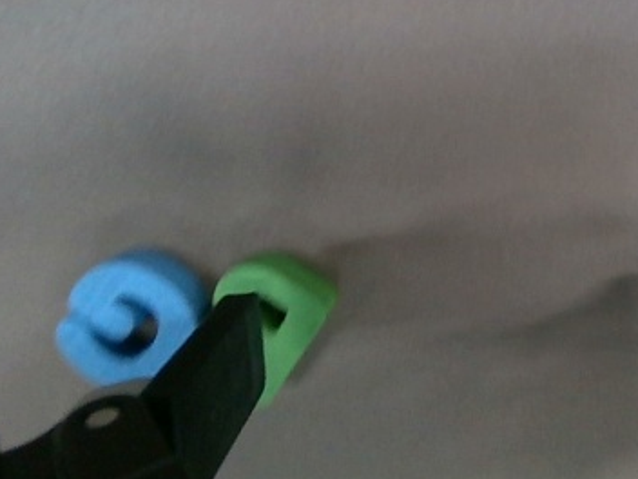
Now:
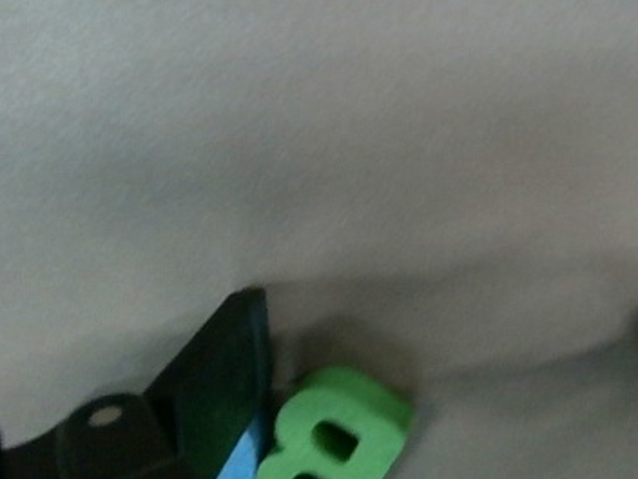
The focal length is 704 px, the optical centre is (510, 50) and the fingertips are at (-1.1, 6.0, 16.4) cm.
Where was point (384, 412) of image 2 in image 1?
[309, 289]
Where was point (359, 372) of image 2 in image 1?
[292, 257]
